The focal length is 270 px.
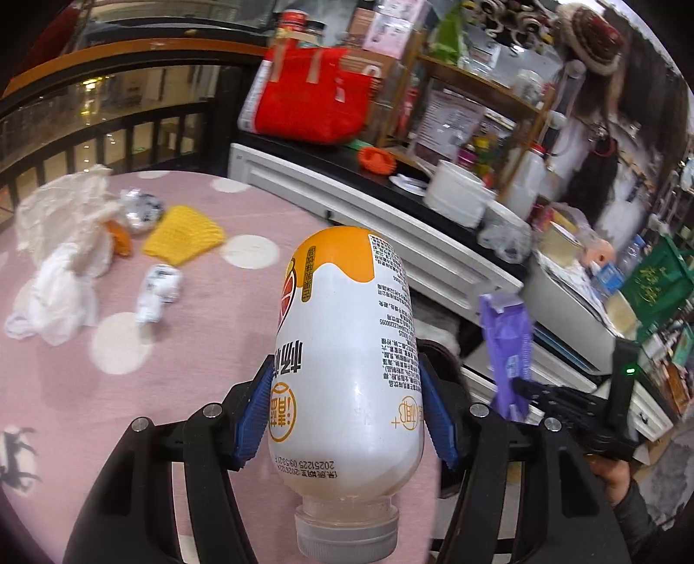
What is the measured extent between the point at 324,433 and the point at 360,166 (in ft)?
1.958

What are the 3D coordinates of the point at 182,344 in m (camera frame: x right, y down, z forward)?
(-0.143, 0.046, 0.195)

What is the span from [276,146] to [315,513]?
26.56 inches

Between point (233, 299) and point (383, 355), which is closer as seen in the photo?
point (383, 355)

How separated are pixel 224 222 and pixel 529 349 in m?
0.430

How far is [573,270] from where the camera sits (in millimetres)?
420

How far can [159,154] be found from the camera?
0.890 m

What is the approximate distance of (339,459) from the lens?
0.224ft

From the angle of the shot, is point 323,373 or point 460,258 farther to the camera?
point 460,258

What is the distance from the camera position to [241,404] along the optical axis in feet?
0.258

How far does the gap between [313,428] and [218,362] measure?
6.19 inches

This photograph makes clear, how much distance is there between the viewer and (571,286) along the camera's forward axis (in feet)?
1.294

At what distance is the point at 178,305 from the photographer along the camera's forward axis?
0.220m

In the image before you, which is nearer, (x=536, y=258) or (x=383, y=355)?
(x=383, y=355)

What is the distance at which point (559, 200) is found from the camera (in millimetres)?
633

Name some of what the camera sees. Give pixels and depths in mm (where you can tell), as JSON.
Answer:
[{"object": "table", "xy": [64, 391]}, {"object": "dark railing", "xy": [108, 130]}, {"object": "bottle", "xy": [347, 347], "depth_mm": 86}, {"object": "white lidded container", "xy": [455, 195], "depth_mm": 461}]

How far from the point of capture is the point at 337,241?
116 mm

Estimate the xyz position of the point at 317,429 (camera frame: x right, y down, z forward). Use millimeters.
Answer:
(-9, 43, 73)
